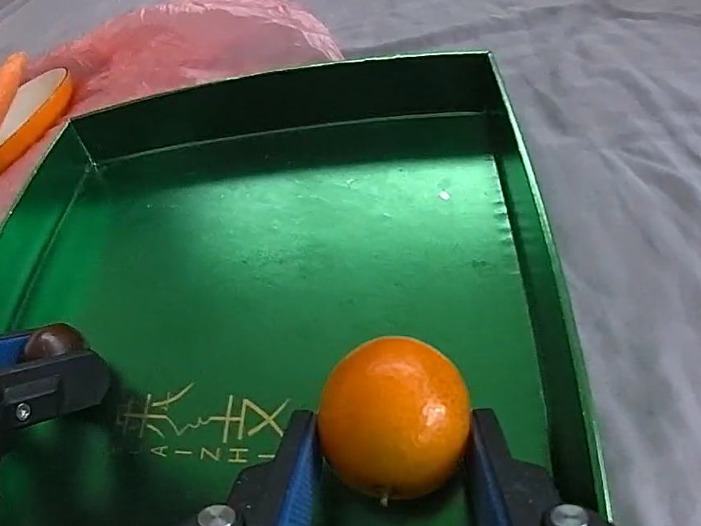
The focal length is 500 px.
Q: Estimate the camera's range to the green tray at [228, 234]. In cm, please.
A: 19.4 centimeters
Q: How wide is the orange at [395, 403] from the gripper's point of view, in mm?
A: 34 millimeters
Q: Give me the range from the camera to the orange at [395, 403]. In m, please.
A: 0.105 meters
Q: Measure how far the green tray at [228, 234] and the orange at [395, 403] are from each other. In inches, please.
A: 4.7 inches
